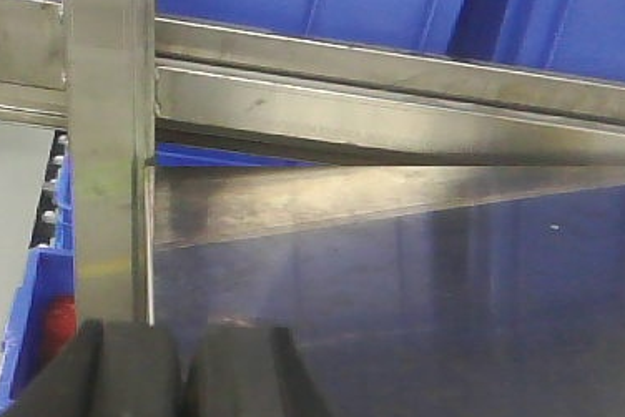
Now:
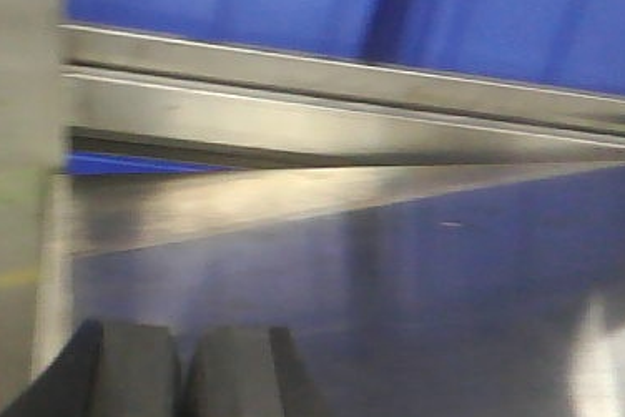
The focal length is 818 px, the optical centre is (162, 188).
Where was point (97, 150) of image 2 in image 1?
[182, 143]
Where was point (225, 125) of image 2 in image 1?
[312, 121]
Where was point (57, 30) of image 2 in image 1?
[151, 24]
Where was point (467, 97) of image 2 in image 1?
[564, 96]
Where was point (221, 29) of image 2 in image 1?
[308, 23]
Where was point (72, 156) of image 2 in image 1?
[157, 149]
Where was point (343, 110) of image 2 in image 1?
[434, 107]
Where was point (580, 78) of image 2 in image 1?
out of view
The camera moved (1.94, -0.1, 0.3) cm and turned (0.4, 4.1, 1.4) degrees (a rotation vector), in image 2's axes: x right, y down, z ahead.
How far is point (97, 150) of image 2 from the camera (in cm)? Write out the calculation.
Same point in image 1: (182, 143)
Lens distortion: small
Without the rotation = (182, 143) rotated by (-0.4, -4.1, -1.4) degrees = (122, 149)
Shift in x = 122 - 97 = 25 px
Pixels from centre = 122 - 162 = -40 px
Depth = (focal length * move right - pixels from centre * move ahead) / shift = (818 * 1.94 - (-40) * 0.3) / 25 = (1586.92 - (-12)) / 25 = 1598.92 / 25 = 64.0 cm
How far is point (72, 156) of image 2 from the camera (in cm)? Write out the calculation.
Same point in image 1: (157, 149)
Lens distortion: small
Without the rotation = (157, 149) rotated by (-0.4, -4.1, -1.4) degrees = (97, 155)
Shift in x = 97 - 72 = 25 px
Pixels from centre = 97 - 162 = -65 px
Depth = (focal length * move right - pixels from centre * move ahead) / shift = (818 * 1.94 - (-65) * 0.3) / 25 = (1586.92 - (-19.5)) / 25 = 1606.42 / 25 = 64.3 cm
